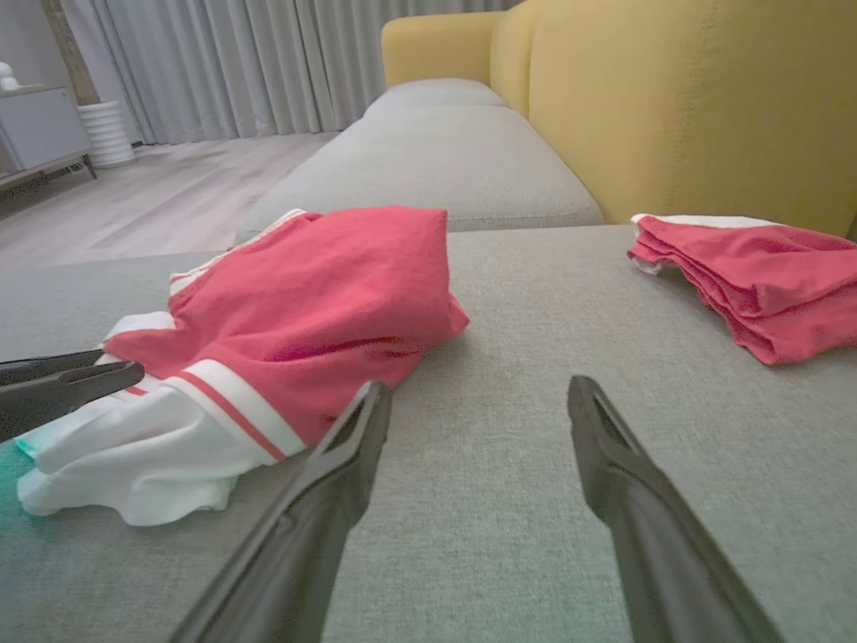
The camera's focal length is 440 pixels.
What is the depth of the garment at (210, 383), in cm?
19.8
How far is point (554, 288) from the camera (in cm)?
32.7
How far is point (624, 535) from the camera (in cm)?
7.3
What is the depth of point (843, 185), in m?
0.571
